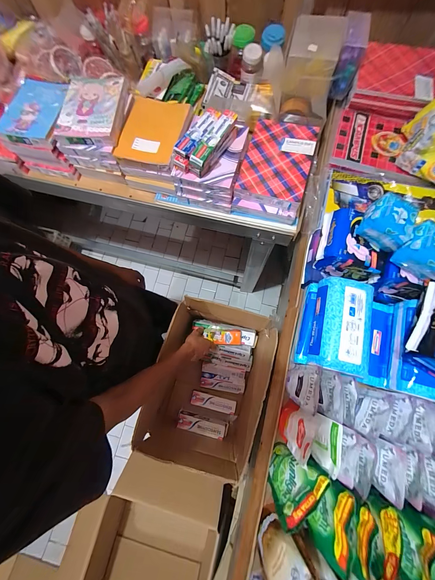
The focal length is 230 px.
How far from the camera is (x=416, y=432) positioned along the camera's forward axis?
16.86 inches

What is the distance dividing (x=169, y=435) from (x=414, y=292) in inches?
29.19

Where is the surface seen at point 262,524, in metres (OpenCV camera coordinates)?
(0.089, 0.469, 0.457)

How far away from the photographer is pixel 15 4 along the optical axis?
85.2 centimetres

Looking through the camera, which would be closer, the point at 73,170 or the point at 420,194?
the point at 420,194

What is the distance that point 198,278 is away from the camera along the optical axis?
1439mm

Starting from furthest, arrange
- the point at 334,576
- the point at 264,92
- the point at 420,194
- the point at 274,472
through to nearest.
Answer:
1. the point at 264,92
2. the point at 420,194
3. the point at 274,472
4. the point at 334,576

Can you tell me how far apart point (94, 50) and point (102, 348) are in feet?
3.228

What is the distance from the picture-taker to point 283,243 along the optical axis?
71.1 cm

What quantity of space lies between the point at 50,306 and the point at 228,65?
0.856m

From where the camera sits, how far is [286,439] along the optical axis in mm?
474

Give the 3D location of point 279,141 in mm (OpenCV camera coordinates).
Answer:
(171, -411, 633)

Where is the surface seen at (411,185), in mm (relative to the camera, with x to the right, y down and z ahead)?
(531, -285, 622)

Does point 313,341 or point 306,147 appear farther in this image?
point 306,147

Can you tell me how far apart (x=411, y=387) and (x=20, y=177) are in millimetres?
1169

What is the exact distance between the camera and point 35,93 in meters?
0.660

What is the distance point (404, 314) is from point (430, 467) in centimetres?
28.1

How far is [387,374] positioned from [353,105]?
2.455 feet

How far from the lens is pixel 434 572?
37.4cm

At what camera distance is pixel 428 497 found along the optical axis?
0.412 metres

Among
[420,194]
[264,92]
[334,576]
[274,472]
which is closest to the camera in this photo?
[334,576]

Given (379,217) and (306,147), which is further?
(306,147)

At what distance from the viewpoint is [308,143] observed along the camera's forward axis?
24.46 inches
